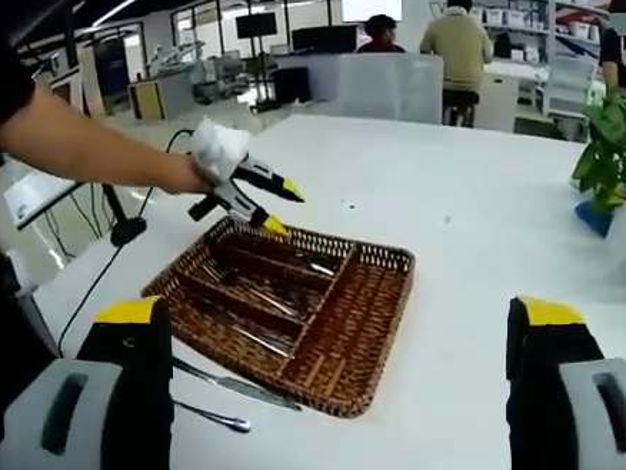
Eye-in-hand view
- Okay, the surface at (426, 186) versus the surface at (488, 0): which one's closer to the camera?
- The surface at (426, 186).
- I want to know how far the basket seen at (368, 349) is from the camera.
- 366 millimetres.
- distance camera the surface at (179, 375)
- 354 millimetres.
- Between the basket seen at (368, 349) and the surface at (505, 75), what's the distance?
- 2669 millimetres.
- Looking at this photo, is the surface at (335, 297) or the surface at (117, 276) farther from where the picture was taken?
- The surface at (117, 276).
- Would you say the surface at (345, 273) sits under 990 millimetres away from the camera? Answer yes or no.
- Yes.
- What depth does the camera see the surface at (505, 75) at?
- 1943 millimetres.
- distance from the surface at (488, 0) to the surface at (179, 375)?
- 5316 millimetres.
